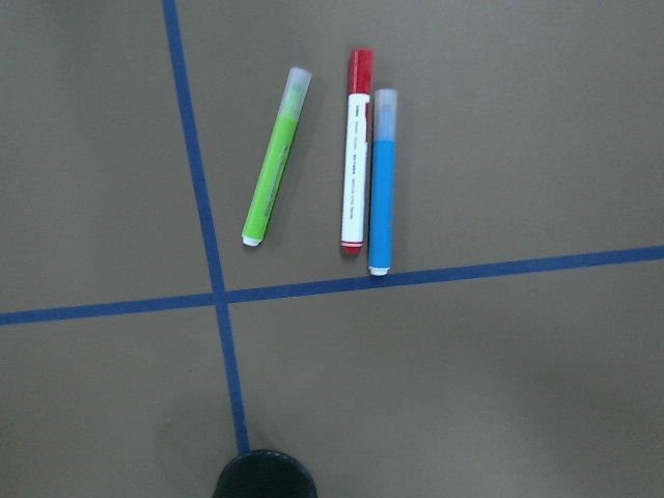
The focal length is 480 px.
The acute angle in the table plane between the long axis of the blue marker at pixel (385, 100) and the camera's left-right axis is 88°.
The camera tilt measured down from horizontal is 83°.
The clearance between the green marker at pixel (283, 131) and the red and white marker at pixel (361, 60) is 2.9 cm.
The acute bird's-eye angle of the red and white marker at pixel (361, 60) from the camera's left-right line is 87°.
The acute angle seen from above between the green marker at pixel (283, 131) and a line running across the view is 73°.
